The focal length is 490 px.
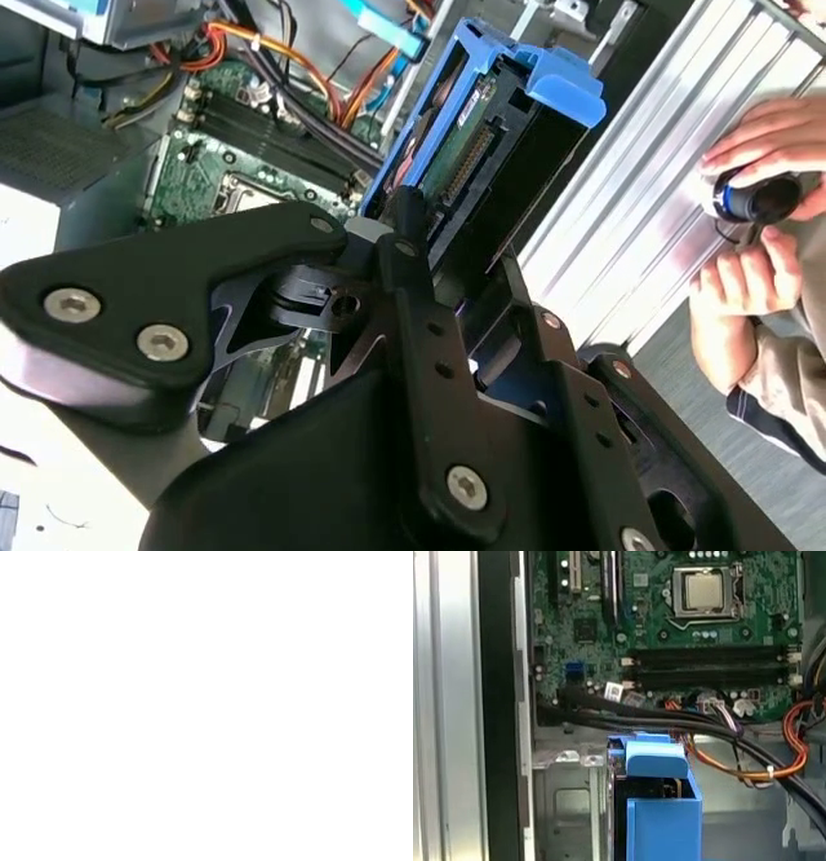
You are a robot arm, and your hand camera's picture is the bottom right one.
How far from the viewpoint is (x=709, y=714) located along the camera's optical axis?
41.9 centimetres

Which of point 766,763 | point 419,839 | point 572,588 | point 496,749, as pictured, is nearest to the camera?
point 496,749

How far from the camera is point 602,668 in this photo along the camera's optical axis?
44.1cm

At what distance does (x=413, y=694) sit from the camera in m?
0.460

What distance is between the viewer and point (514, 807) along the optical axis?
11.28 inches

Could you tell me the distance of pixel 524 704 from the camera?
0.293m

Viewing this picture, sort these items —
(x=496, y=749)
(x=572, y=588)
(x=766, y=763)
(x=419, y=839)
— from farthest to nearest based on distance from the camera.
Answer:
(x=419, y=839) → (x=572, y=588) → (x=766, y=763) → (x=496, y=749)

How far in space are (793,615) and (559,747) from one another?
9.71 inches

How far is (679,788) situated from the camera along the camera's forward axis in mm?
132

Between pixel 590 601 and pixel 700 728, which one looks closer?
pixel 700 728

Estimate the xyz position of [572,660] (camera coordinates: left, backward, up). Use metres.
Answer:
(0.042, -0.441, 0.041)

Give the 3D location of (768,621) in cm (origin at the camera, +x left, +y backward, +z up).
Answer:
(-13.7, -44.5, 7.7)

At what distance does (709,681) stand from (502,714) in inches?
8.43

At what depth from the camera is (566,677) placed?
43.8cm

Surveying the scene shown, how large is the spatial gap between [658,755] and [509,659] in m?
0.181

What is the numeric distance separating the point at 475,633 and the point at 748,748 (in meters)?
0.269

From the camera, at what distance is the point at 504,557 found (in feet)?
0.947

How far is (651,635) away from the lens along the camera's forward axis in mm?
443

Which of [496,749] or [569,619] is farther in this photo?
[569,619]

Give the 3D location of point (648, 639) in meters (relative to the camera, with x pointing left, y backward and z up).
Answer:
(-0.027, -0.443, 0.060)

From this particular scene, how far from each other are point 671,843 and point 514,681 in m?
0.187

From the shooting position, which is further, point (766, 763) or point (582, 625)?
point (582, 625)

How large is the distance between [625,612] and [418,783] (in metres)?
0.254
